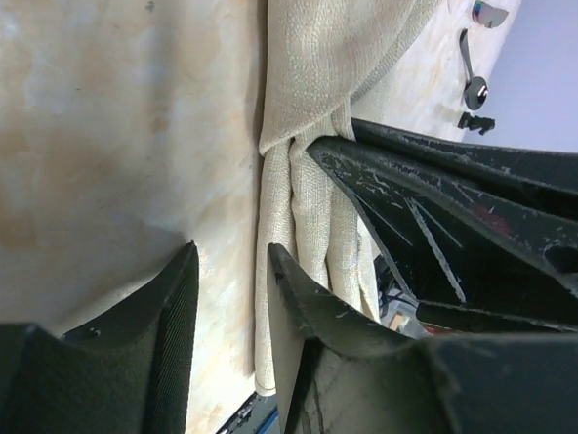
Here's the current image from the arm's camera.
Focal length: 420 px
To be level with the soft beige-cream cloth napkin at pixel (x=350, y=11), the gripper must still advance 5.2cm.
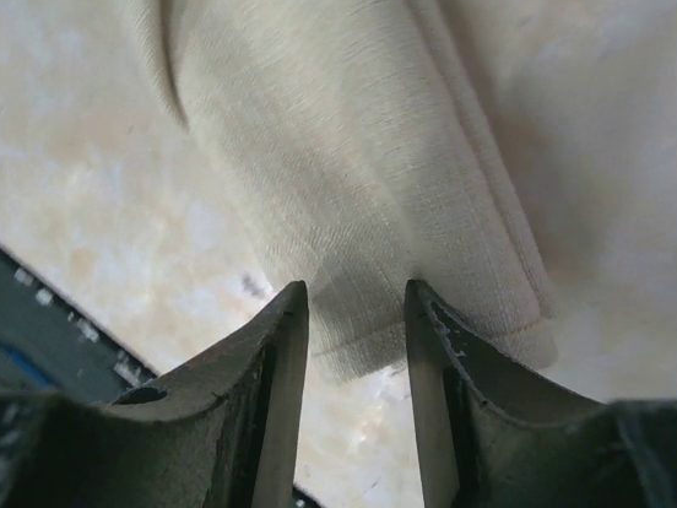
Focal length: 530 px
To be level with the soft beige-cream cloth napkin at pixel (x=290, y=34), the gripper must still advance 5.4cm.
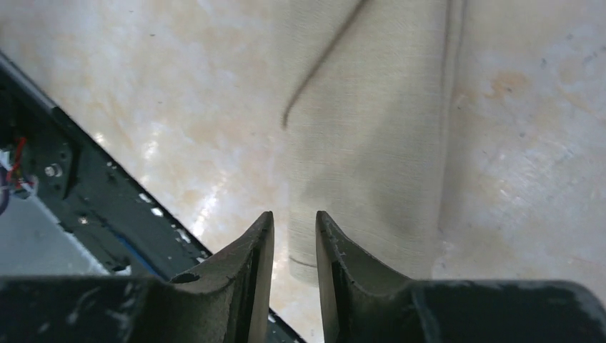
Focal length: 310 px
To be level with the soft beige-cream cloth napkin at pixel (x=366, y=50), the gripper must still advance 5.3cm.
